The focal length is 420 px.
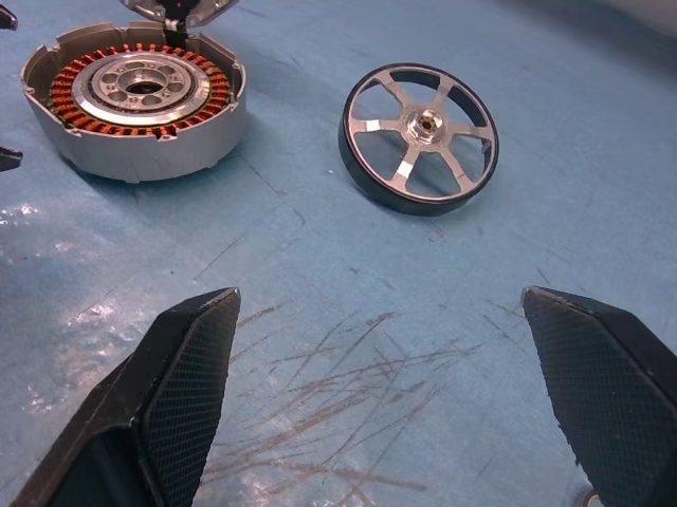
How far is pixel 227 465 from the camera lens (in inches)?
5.34

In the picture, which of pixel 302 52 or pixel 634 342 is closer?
pixel 634 342

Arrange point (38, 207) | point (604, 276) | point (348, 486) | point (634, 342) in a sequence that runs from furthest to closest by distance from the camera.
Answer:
point (604, 276), point (38, 207), point (348, 486), point (634, 342)

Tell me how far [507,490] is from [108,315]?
0.159 meters

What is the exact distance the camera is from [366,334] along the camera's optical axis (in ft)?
0.562

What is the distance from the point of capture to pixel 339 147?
0.714ft

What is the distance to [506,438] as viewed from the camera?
0.156 m

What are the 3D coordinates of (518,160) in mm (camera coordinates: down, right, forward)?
(-60, 114, 256)

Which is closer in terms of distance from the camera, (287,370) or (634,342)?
(634,342)

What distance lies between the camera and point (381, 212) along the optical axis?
0.212 m

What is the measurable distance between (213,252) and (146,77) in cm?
9.9

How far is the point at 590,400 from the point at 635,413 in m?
0.011

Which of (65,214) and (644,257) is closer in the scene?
(65,214)

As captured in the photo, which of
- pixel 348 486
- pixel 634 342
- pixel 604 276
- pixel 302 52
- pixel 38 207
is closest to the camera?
pixel 634 342

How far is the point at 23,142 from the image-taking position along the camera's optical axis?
198 millimetres

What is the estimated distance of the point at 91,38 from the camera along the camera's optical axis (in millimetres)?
207

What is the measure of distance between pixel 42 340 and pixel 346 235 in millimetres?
128

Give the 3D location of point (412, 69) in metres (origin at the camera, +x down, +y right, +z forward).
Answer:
(-0.102, 0.042, 0.224)

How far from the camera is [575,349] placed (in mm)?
80

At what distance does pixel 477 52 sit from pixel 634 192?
0.159m

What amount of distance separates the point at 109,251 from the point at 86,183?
0.043 m

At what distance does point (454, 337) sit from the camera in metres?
0.177

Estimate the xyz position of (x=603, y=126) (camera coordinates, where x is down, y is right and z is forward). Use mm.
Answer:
(-95, 194, 298)
